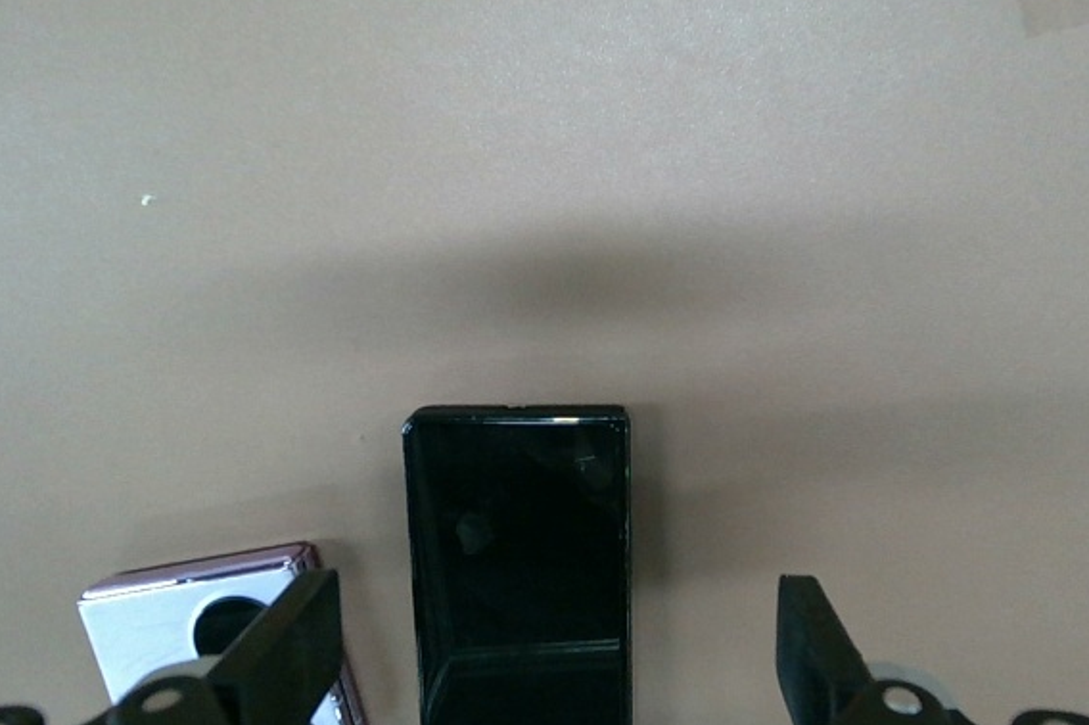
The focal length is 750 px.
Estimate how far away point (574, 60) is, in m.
0.22
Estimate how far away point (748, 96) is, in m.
0.22
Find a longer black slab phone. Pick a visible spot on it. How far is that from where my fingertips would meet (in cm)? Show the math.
Where the fingertips would meet: at (561, 590), depth ≈ 16.4 cm
Longer black slab phone: at (518, 511), depth ≈ 23.2 cm
Ahead = object depth − fingertip depth = 23.2 − 16.4 = 6.8 cm
Right of the fingertips ≈ -1.8 cm
Down from the fingertips ≈ 0.1 cm
Total distance = √(ahead² + right² + down²) = √(6.8² + (-1.8)² + 0.1²) = 7.0 cm
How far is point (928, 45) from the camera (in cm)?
21.5
